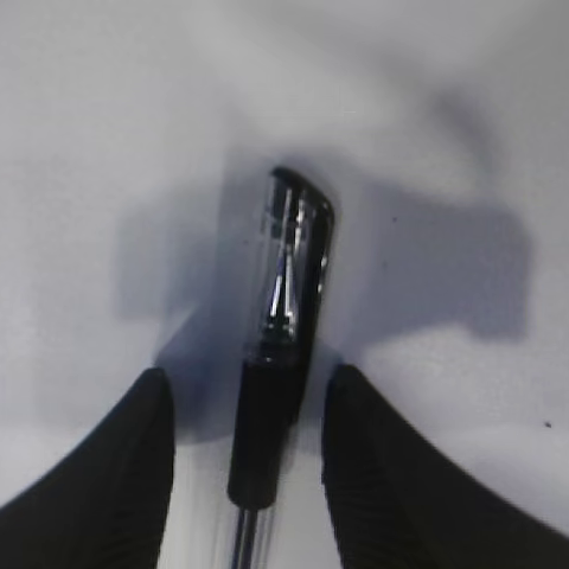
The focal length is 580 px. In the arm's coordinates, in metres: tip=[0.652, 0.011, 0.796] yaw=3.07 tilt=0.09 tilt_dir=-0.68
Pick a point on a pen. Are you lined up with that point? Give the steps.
Pen: at (283, 321)
Where the gripper would land: (244, 384)
Gap right in the image ≈ 0.008 m
Gap up in the image ≈ 0.018 m
Image right, in the arm's axes = (cos(yaw), sin(yaw)) = (cos(3.07), sin(3.07)) = (-0.997, 0.072)
Image up, in the arm's axes = (-sin(yaw), cos(yaw)) = (-0.072, -0.997)
Move = gap right · image right + gap up · image up = 0.008 · (-0.997, 0.072) + 0.018 · (-0.072, -0.997) = (-0.009, -0.017) m
Target = tip + move = (0.652, 0.011) + (-0.009, -0.017) = (0.643, -0.006) m
Distance to move = √((-0.009)² + (-0.017)²) = 0.019 m
Lined up (within 0.02 m)? 0.019 < 0.02, so yes
